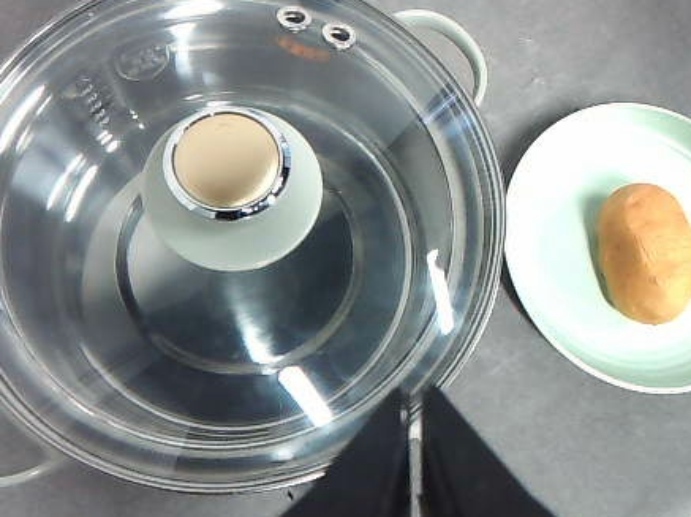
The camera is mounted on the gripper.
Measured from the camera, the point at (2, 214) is 34.2cm away.
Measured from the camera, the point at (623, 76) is 53.7cm away.
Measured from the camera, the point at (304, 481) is 31.4cm away.
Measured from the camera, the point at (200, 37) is 36.8cm away.
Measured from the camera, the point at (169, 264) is 43.4cm away.
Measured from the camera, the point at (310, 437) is 32.4cm away.
